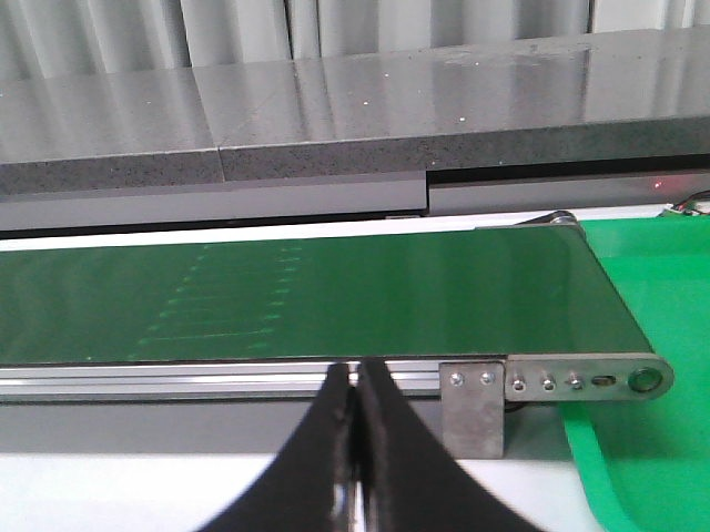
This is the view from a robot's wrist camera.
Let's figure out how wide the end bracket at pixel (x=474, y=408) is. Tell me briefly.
Something like 3.3 cm.
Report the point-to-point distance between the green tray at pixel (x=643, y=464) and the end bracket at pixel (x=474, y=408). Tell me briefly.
Around 9.7 cm, point to point.
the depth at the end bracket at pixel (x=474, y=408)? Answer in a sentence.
Its depth is about 30.1 cm.
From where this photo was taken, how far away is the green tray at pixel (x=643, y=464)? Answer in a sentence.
The green tray at pixel (x=643, y=464) sits about 30.0 cm away.
